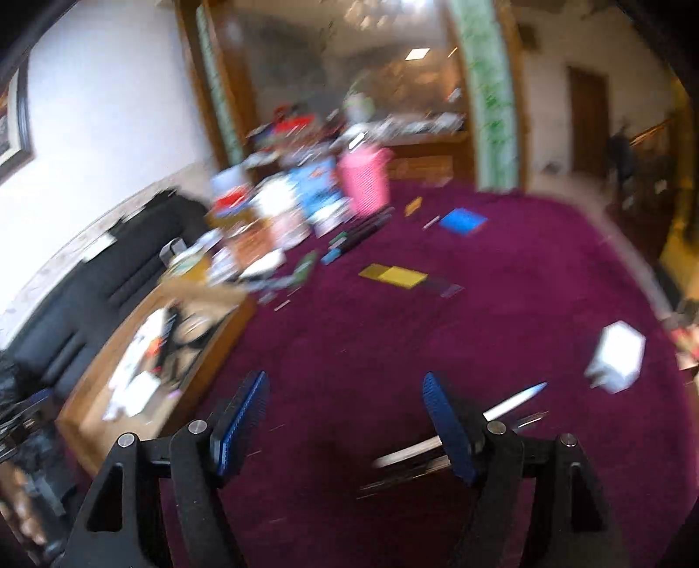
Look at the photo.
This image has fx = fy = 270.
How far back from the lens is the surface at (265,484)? around 6.7 inches
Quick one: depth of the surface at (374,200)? around 20.5 inches
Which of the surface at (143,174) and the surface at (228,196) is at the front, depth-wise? the surface at (228,196)
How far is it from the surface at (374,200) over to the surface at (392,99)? around 37.3 inches
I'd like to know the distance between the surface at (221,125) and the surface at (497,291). around 72.3 inches
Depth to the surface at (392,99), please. around 40.7 inches
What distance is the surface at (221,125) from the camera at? around 52.8 inches
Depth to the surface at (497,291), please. around 11.3 inches
